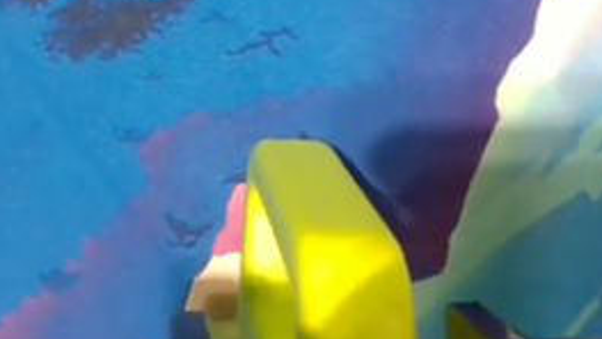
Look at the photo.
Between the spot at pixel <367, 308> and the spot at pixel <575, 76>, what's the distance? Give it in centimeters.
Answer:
about 18.2 centimeters
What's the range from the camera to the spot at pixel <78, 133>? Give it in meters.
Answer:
about 0.316 meters
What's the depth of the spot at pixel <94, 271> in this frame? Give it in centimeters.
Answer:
about 32.1 centimeters
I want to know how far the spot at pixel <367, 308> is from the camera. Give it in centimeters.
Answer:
about 18.0 centimeters
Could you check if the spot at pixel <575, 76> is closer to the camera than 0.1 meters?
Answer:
nope
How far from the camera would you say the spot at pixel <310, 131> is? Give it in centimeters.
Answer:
about 32.7 centimeters
